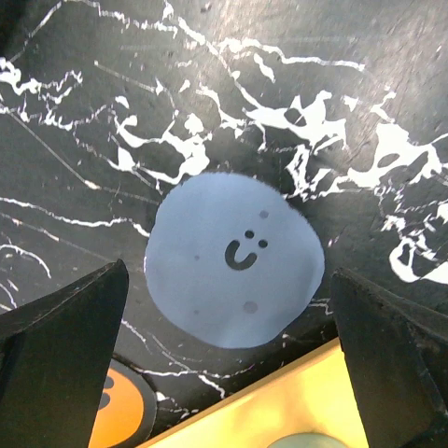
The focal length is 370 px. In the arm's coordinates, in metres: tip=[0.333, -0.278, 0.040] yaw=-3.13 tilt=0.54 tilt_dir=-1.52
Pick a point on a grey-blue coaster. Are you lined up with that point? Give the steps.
Grey-blue coaster: at (233, 270)
Where the gripper would land: (229, 251)
Offset right in the image ≈ 0.002 m
Offset up in the image ≈ -0.010 m
Image right, in the arm's axes = (cos(yaw), sin(yaw)) = (cos(-3.13), sin(-3.13)) = (-1.000, -0.012)
Image up, in the arm's axes = (-sin(yaw), cos(yaw)) = (0.012, -1.000)
Move = offset right × image right + offset up × image up = 0.002 × (-1.000, -0.012) + (-0.010) × (0.012, -1.000) = (-0.002, 0.010) m
Target = tip + move = (0.333, -0.278) + (-0.002, 0.010) = (0.331, -0.268) m
Distance to move = √((-0.002)² + 0.010²) = 0.010 m
Lined up (within 0.02 m)? 0.010 < 0.02, so yes
